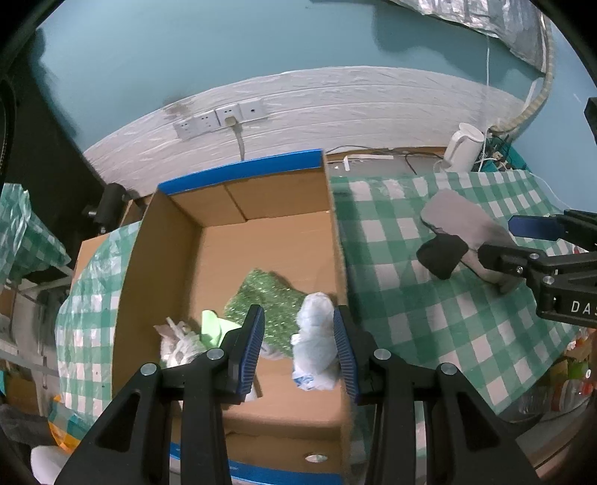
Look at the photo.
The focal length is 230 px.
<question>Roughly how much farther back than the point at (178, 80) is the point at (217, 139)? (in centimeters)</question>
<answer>The point at (217, 139) sits deeper in the scene than the point at (178, 80), by 24.2 cm.</answer>
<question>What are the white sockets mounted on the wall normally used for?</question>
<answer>Supplying electrical power</answer>
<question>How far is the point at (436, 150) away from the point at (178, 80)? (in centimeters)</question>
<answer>distance from the point at (436, 150) to the point at (178, 80) is roughly 109.3 cm</answer>
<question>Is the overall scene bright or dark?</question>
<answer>Bright</answer>
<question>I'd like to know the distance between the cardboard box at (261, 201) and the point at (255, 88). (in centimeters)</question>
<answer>Between the cardboard box at (261, 201) and the point at (255, 88), the distance is 55.6 cm.</answer>
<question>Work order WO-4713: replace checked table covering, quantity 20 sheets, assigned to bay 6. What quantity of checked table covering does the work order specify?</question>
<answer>20 sheets</answer>
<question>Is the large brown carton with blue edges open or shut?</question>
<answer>Open</answer>
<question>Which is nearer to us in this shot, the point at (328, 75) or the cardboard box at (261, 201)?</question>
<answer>Of the point at (328, 75) and the cardboard box at (261, 201), the one in front from the camera's view is the cardboard box at (261, 201).</answer>
